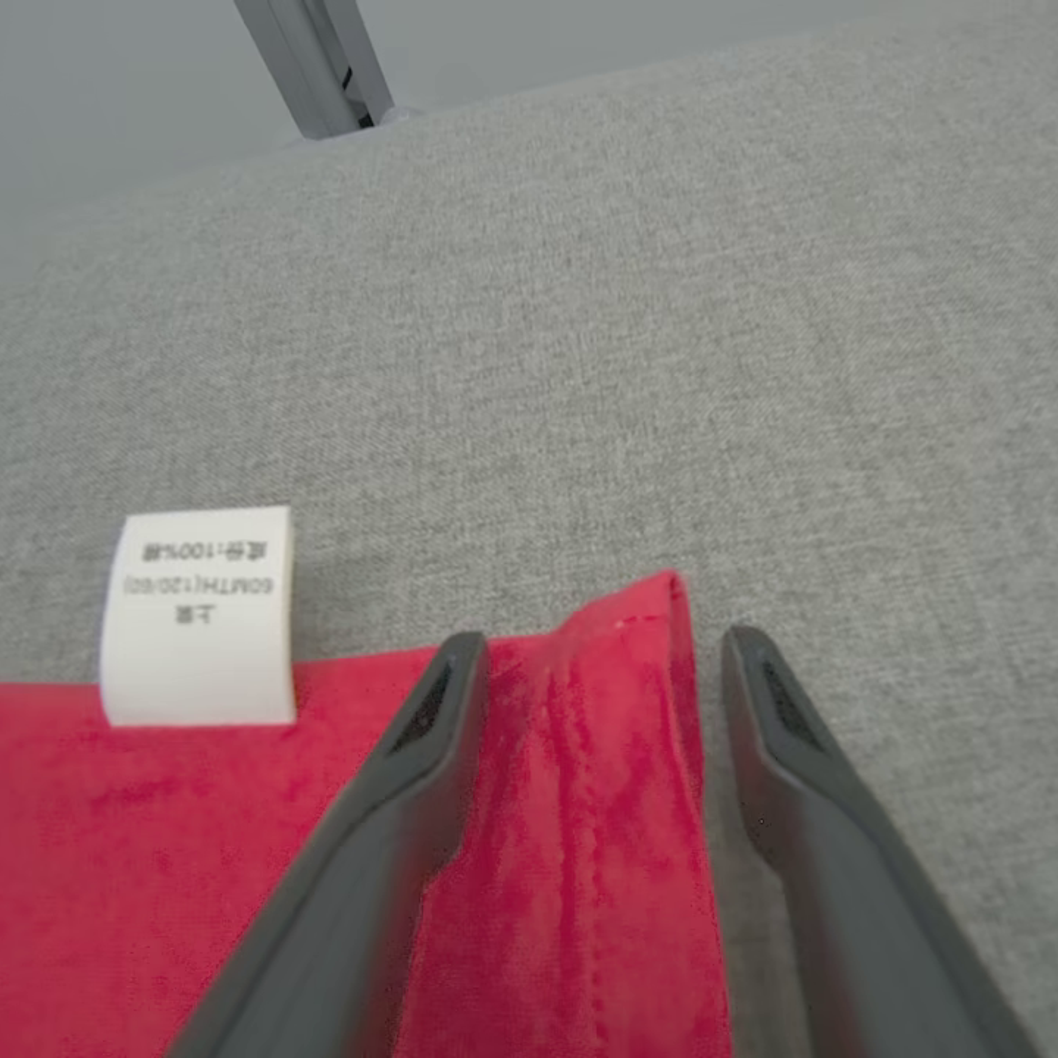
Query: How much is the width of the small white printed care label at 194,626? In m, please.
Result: 0.027 m
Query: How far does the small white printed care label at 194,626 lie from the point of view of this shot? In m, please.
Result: 0.101 m
